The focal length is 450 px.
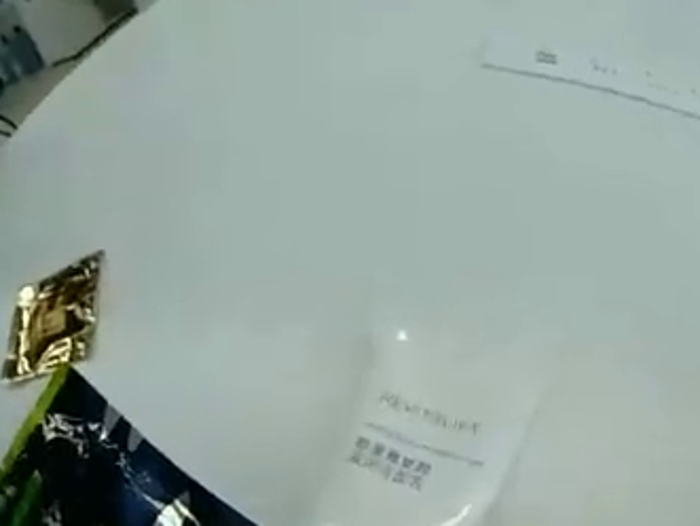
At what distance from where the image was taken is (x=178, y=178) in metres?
0.24

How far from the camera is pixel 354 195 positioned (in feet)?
0.67

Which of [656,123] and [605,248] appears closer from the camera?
[605,248]

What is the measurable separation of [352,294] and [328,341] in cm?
2.1

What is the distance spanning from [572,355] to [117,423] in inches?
6.87

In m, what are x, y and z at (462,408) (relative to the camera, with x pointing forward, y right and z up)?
(0.139, 0.037, -0.048)

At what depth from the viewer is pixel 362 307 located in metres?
0.17

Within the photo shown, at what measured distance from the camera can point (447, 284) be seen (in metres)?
0.17

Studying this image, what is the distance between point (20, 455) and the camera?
0.485 ft

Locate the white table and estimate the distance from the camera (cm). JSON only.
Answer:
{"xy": [364, 148], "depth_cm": 22.3}

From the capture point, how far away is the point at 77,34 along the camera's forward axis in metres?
2.68

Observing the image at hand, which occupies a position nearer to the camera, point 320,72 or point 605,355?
point 605,355

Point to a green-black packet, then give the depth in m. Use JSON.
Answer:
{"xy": [66, 522], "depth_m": 0.127}

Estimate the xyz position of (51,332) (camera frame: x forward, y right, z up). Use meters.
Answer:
(0.186, -0.150, -0.028)

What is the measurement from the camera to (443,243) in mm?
180

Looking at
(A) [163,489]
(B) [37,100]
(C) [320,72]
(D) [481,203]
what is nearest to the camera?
(A) [163,489]

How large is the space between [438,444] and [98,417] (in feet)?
0.44

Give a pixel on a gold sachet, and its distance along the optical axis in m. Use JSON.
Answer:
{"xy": [53, 315], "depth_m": 0.193}

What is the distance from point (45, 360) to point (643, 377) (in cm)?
26.0

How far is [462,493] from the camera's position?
0.400ft
